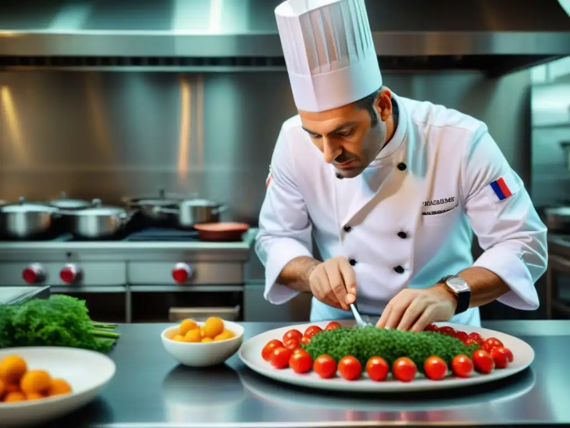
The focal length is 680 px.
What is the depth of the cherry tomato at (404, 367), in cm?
130.8
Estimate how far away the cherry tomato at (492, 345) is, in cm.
147.7
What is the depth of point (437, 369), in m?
1.31
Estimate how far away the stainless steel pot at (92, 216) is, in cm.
334.2
